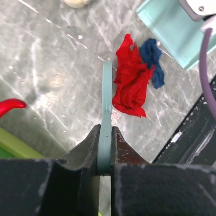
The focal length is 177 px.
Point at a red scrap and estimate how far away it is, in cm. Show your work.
Location: (131, 83)
Edges: (130, 115), (136, 45)
Span in the image = √((136 - 130)² + (115 - 45)²) = 70 px
Physical span ≈ 12.7 cm
Depth = focal length · physical span / span in the image = 177 · 12.7 / 70 = 32.1 cm
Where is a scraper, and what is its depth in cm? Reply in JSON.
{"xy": [105, 103], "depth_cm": 14.3}
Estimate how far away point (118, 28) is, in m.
0.310
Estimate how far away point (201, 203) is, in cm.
3.1
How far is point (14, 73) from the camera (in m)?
0.298
